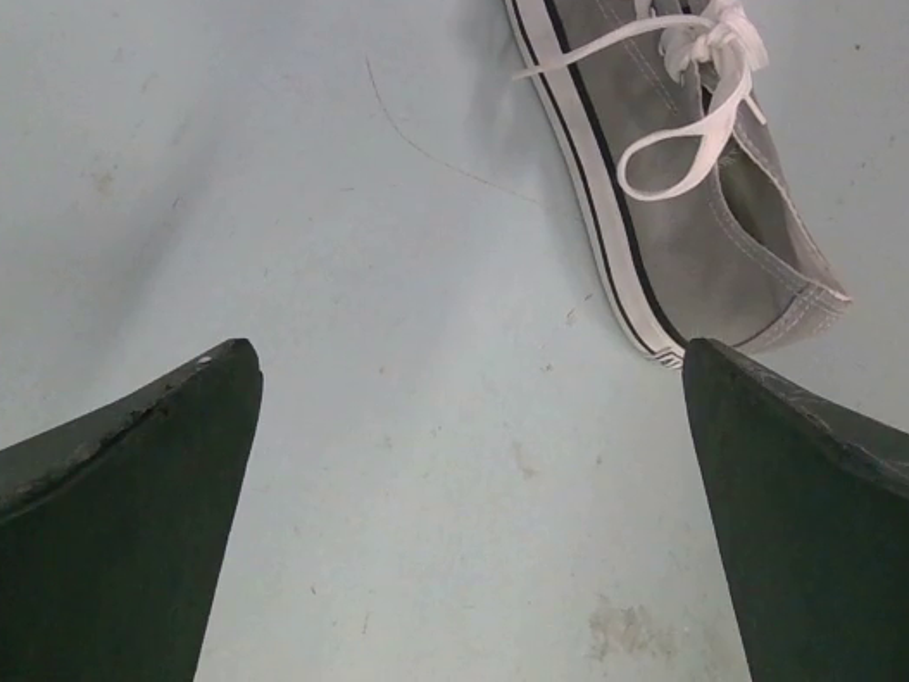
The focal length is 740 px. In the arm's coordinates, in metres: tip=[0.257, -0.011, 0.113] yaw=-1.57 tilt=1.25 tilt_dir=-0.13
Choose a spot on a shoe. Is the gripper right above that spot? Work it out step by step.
Shoe: at (640, 44)
Going straight down, the gripper lands at: (347, 428)
Gap right in the picture ≈ 0.094 m
Gap up in the picture ≈ 0.143 m
Picture right, in the arm's axes = (cos(yaw), sin(yaw)) = (cos(-1.57), sin(-1.57)) = (0.001, -1.000)
Picture up, in the arm's axes = (-sin(yaw), cos(yaw)) = (1.000, 0.001)
Move = gap right × picture right + gap up × picture up = 0.094 × (0.001, -1.000) + 0.143 × (1.000, 0.001) = (0.143, -0.094) m
Goal = tip + move = (0.257, -0.011) + (0.143, -0.094) = (0.400, -0.105) m
Length of the move = √(0.143² + (-0.094)²) = 0.171 m
Lined up (within 0.02 m)? 0.171 ≥ 0.02, so no
